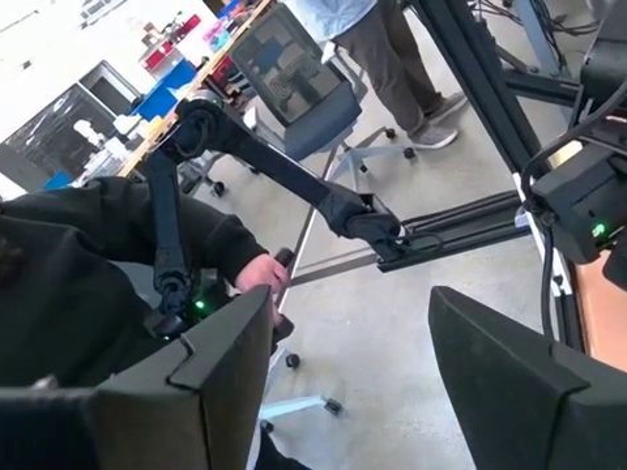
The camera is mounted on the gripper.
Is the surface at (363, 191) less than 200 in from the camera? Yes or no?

yes

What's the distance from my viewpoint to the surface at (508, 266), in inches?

62.4 in

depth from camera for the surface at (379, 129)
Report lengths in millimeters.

2886 mm

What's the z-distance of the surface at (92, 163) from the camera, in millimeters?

3179 mm

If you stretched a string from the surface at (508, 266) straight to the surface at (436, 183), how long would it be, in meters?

0.756 m

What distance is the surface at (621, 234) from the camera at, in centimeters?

31.7 cm

